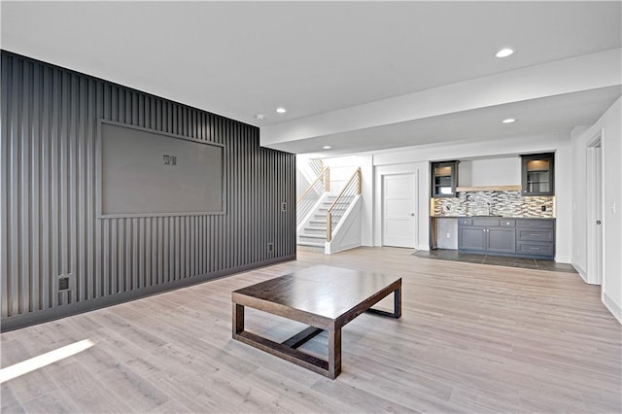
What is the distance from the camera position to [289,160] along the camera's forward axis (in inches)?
256

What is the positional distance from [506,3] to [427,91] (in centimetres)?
160

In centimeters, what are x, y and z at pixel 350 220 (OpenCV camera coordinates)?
(107, 36, 848)

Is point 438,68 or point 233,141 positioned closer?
point 438,68

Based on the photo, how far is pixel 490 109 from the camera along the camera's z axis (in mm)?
3514

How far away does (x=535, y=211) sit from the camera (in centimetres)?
705

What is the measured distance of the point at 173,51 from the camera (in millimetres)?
2838

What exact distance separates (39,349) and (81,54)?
2597mm

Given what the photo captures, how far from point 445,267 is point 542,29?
13.8 feet

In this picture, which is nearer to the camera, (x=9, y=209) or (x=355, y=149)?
(x=9, y=209)

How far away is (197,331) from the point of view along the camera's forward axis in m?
2.89

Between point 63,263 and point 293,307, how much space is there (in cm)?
263

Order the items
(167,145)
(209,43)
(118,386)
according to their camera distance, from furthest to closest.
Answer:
(167,145)
(209,43)
(118,386)

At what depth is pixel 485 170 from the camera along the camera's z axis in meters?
7.83

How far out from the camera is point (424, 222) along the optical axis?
26.9ft

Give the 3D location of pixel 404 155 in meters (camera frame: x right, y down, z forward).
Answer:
(2.49, -1.35, 8.28)

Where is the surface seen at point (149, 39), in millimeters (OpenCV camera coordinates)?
(-1365, -1414, 2633)

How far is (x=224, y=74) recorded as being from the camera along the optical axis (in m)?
3.37

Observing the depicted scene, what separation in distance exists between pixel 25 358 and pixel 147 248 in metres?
1.75

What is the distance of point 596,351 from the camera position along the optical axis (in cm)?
248

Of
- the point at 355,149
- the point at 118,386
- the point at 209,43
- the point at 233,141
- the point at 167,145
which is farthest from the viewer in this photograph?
the point at 355,149

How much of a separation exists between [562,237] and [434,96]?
16.3 ft

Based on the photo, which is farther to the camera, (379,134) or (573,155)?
(573,155)
